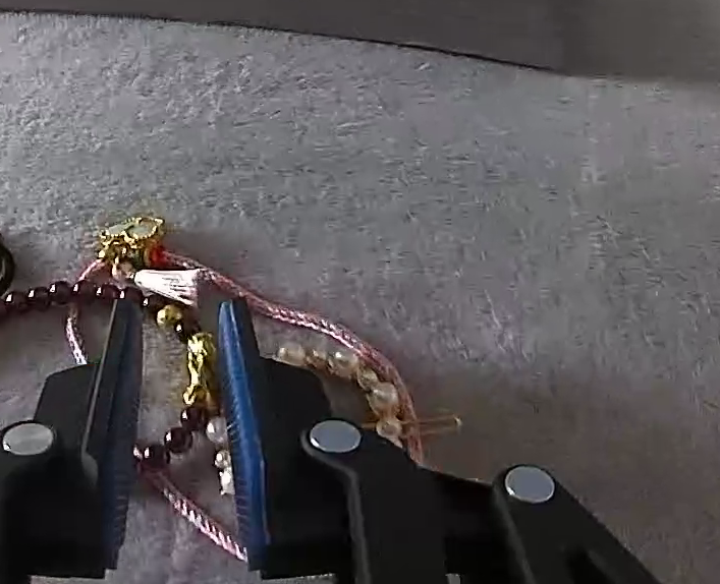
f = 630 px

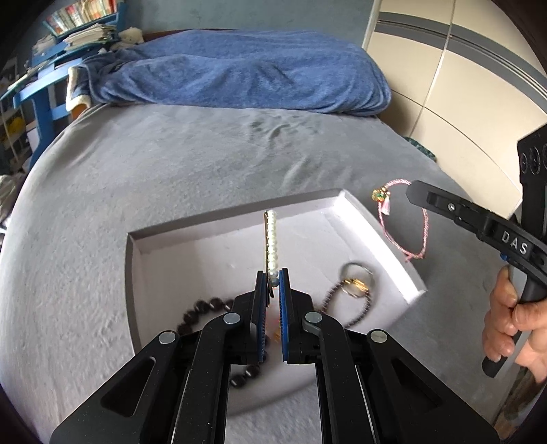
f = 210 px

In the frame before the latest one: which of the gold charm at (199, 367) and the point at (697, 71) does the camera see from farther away point at (697, 71)
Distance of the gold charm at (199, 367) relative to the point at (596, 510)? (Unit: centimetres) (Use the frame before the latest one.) 9.3
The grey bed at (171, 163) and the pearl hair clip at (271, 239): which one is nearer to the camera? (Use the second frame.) pearl hair clip
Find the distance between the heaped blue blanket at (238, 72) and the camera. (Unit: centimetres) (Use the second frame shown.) 60.6
